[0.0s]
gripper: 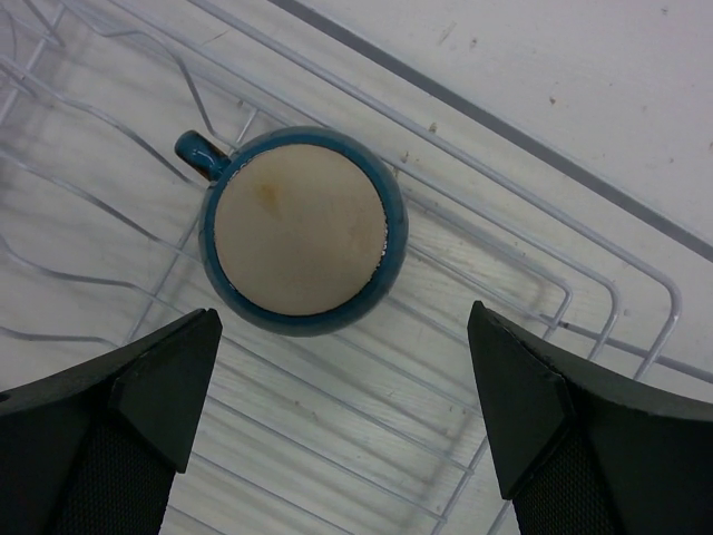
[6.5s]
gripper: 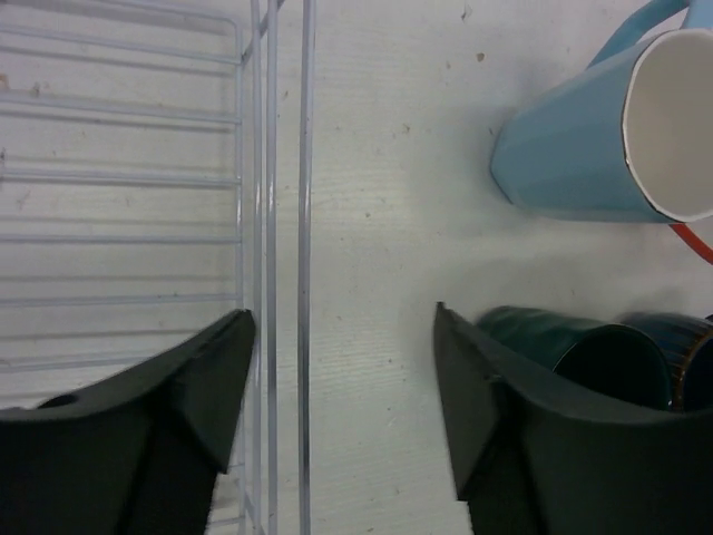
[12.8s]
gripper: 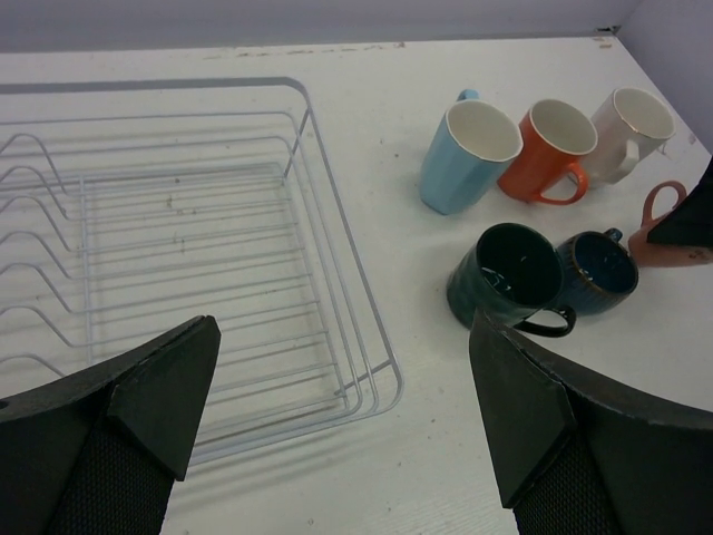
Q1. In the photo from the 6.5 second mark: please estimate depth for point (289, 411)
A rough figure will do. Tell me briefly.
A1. 25 centimetres from the camera.

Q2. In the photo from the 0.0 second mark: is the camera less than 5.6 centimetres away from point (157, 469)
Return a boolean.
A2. False

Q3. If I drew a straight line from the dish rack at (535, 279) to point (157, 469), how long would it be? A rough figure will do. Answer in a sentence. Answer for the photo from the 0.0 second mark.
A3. It comes to 21 centimetres.

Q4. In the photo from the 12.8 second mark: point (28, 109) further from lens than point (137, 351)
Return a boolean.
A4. True

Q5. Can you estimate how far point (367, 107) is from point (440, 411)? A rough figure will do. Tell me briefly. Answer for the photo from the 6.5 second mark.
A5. Just about 20 centimetres.

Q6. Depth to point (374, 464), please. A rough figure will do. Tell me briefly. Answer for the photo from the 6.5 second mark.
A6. Depth: 27 centimetres.

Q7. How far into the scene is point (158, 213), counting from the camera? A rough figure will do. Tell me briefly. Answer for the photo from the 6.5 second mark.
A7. Close to 23 centimetres.

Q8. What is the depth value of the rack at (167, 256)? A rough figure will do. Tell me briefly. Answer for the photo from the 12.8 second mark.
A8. About 41 centimetres from the camera.

